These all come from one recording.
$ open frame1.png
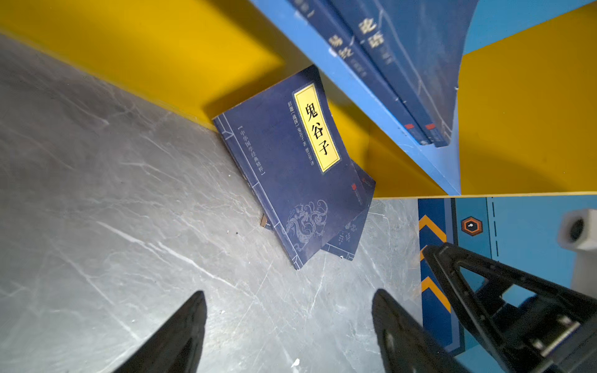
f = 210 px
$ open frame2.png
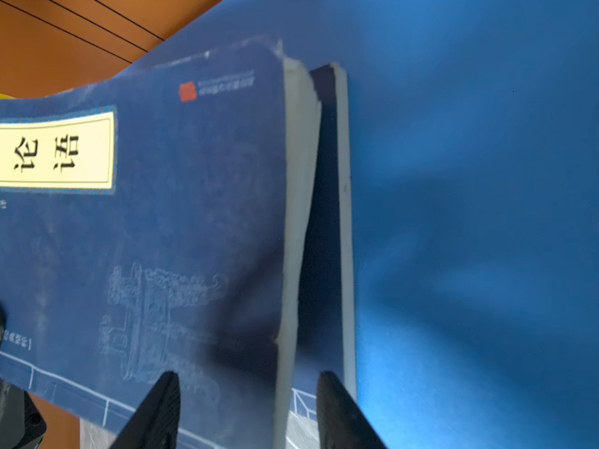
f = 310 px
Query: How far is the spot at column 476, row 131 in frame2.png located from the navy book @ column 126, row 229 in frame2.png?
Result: 13.1 cm
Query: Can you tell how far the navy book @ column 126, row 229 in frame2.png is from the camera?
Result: 11.8 cm
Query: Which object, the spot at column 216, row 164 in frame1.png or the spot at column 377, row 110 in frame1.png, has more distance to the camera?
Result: the spot at column 216, row 164 in frame1.png
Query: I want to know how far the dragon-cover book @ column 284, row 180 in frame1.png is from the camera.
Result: 22.7 cm
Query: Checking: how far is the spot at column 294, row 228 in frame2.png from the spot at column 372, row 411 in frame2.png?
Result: 7.2 cm
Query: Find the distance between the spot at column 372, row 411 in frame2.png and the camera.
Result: 12.4 cm
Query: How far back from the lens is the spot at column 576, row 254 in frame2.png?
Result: 9.8 cm
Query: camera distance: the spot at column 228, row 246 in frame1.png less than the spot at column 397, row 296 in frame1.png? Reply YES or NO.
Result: YES
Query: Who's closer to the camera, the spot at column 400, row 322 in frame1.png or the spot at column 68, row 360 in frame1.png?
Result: the spot at column 400, row 322 in frame1.png
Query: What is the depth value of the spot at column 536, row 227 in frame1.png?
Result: 47.4 cm
